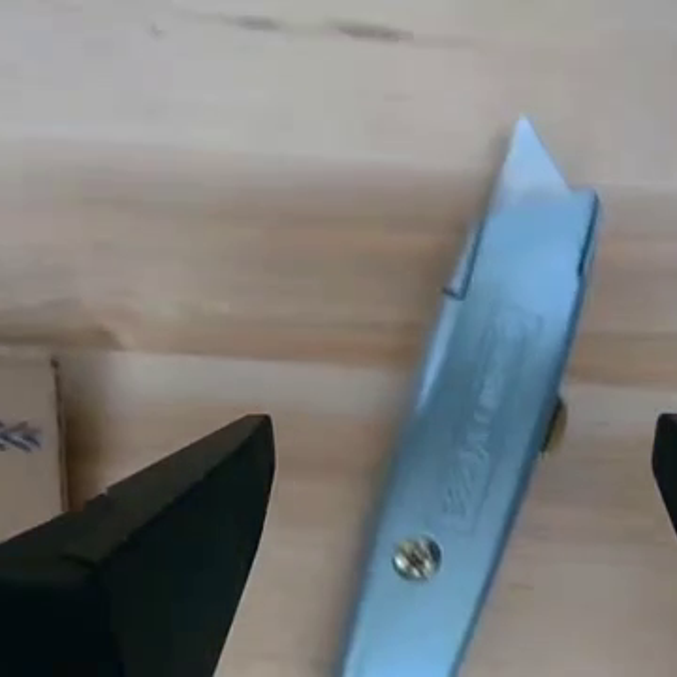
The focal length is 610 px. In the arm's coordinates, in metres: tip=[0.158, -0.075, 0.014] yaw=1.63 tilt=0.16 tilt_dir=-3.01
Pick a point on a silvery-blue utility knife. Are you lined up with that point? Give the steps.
Silvery-blue utility knife: at (469, 442)
Spot straight below the gripper: (464, 411)
Error right in the picture ≈ 0.001 m
Error up in the picture ≈ -0.007 m
Picture right, in the arm's axes = (cos(yaw), sin(yaw)) = (cos(1.63), sin(1.63)) = (-0.059, 0.998)
Picture up, in the arm's axes = (-sin(yaw), cos(yaw)) = (-0.998, -0.059)
Move = error right · picture right + error up · picture up = 0.001 · (-0.059, 0.998) + (-0.007) · (-0.998, -0.059) = (0.007, 0.001) m
New position = tip + move = (0.158, -0.075) + (0.007, 0.001) = (0.165, -0.074) m
Length of the move = √(0.007² + 0.001²) = 0.007 m
Lined up (within 0.02 m)? 0.007 < 0.02, so yes
